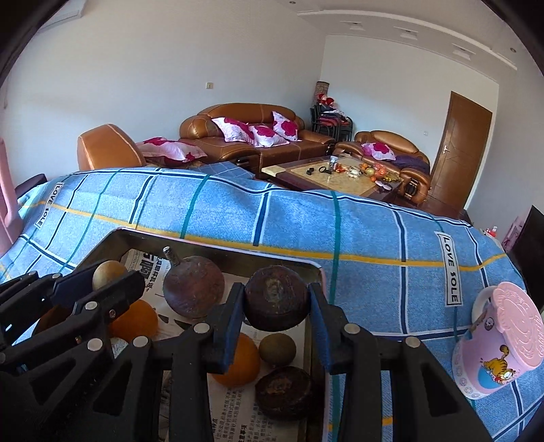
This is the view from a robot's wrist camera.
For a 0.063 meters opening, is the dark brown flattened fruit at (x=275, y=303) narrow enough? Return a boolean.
True

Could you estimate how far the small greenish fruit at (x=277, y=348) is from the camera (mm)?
120 millimeters

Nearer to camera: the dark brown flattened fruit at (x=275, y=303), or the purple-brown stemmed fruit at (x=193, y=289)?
The dark brown flattened fruit

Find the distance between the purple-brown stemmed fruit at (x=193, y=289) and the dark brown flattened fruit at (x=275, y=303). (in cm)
6.3 centimeters

